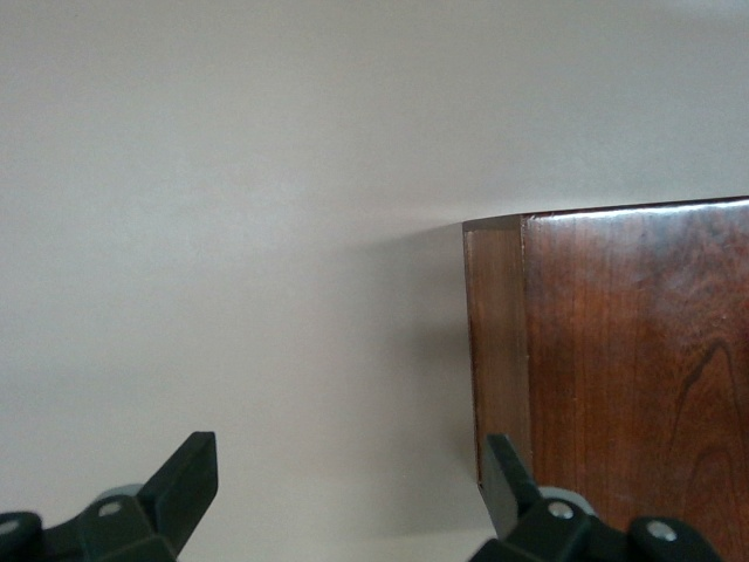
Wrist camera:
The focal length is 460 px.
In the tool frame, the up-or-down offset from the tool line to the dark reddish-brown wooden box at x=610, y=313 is twenty-three millimetres up.
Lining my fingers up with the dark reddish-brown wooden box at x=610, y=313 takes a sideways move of one hundred ninety-five millimetres right.
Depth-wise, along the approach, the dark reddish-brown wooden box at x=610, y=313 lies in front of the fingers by one hundred ninety-eight millimetres.
